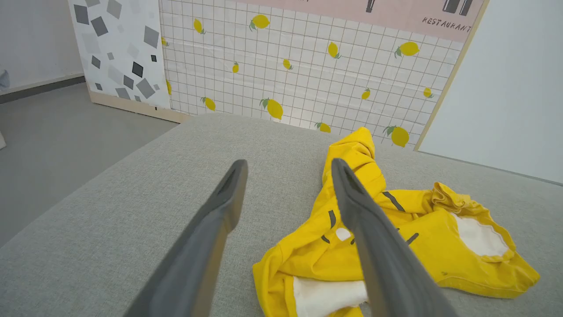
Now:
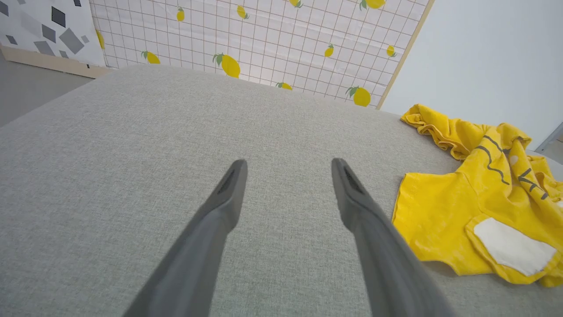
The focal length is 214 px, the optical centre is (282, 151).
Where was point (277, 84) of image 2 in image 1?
[316, 124]
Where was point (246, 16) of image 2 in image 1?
[290, 67]
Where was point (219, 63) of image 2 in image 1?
[265, 106]
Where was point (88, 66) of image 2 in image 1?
[156, 108]
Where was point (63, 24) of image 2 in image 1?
[140, 75]
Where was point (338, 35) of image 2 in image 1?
[375, 79]
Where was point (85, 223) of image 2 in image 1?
hidden
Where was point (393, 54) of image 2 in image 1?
[430, 95]
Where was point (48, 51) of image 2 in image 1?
[125, 96]
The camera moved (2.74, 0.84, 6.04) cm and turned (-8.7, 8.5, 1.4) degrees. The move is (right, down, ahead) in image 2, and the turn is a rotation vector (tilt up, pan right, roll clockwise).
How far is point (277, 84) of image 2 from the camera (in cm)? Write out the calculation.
Match in image 1: (316, 124)
Lens distortion: small
With the camera's turn undone = (316, 124) rotated by (8.7, -8.5, -1.4) degrees = (283, 90)
Shift in x = 283 - 277 = 6 px, too small to triangulate
Estimated depth ≈ 92.9 cm
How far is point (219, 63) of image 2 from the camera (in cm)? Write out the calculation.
Match in image 1: (265, 106)
Lens distortion: small
With the camera's turn undone = (265, 106) rotated by (8.7, -8.5, -1.4) degrees = (229, 70)
Shift in x = 229 - 219 = 10 px
Pixels from centre = 229 - 282 = -53 px
Depth = (focal length · move right - pixels from centre · move ahead) / shift = (214 · 2.74 - (-53) · 6.04) / 10 = (586.36 - (-320.12)) / 10 = 906.48 / 10 = 90.6 cm
